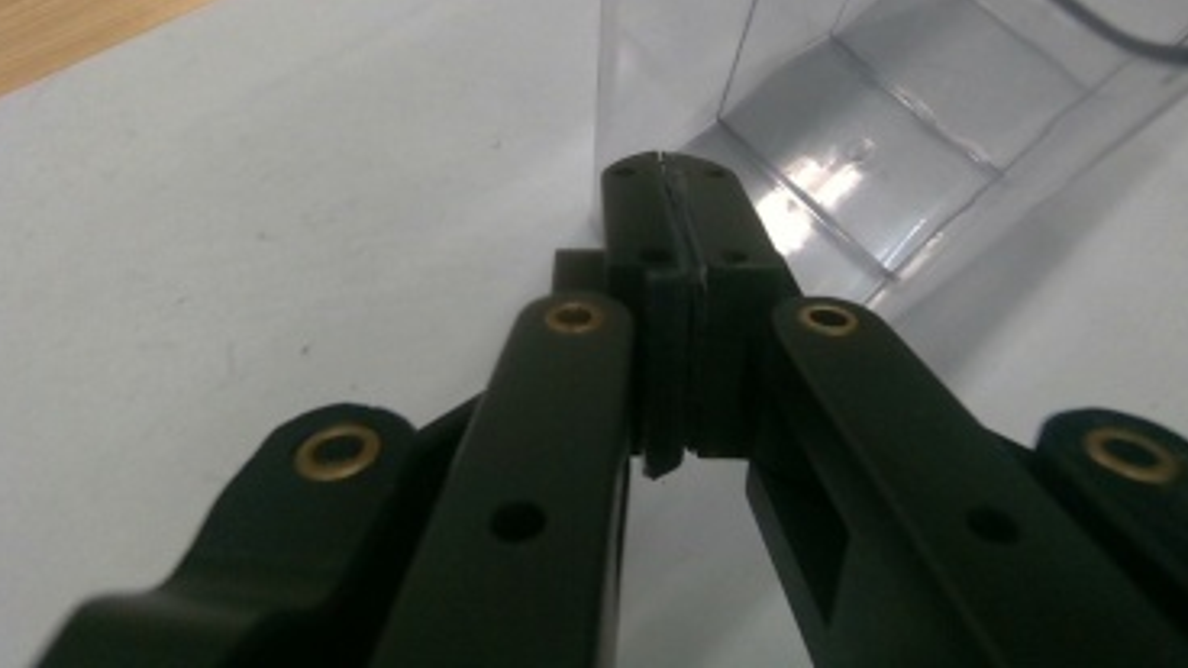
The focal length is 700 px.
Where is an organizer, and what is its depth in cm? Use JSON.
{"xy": [899, 72], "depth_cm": 17.5}
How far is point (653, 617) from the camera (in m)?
0.12
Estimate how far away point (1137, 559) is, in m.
0.06
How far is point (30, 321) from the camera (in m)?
0.14
